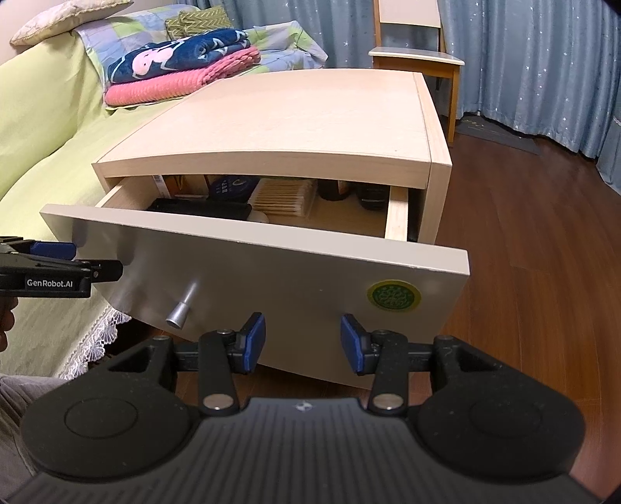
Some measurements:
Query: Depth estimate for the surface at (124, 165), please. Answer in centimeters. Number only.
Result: 27.0
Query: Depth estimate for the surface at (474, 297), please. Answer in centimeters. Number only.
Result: 61.4
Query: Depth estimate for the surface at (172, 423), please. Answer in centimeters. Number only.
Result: 4.5
